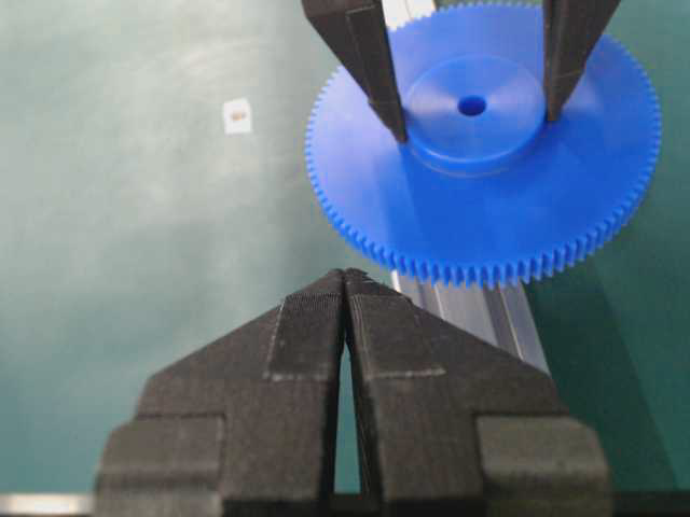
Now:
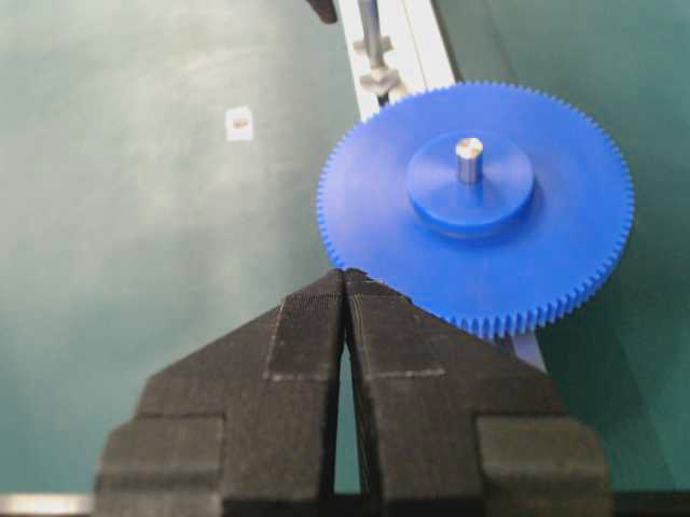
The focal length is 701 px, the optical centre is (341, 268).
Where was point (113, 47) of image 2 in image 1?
[110, 40]
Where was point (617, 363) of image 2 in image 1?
[621, 355]
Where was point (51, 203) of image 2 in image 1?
[48, 197]
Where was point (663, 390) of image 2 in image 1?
[668, 382]
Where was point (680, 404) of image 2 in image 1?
[685, 396]
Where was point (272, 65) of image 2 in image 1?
[270, 56]
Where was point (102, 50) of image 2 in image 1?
[99, 42]
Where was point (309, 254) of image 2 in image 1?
[309, 247]
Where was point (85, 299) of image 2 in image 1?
[83, 294]
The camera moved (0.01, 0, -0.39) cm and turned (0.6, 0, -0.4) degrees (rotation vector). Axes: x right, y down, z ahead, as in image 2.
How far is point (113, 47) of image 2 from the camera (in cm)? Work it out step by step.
In image 1: (110, 40)
Lens distortion: small
Without the rotation = (110, 40) rotated by (-0.6, 0, 0.4) degrees = (112, 46)
Disparity in x = 112 − 113 = -1 px, too small to triangulate
Depth ≈ 52.8 cm
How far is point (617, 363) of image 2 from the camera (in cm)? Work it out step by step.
In image 1: (621, 355)
Lens distortion: small
Without the rotation = (621, 355) rotated by (-0.6, 0, 0.4) degrees = (621, 364)
Disparity in x = 621 − 617 = 4 px, too small to triangulate
Depth ≈ 32.9 cm
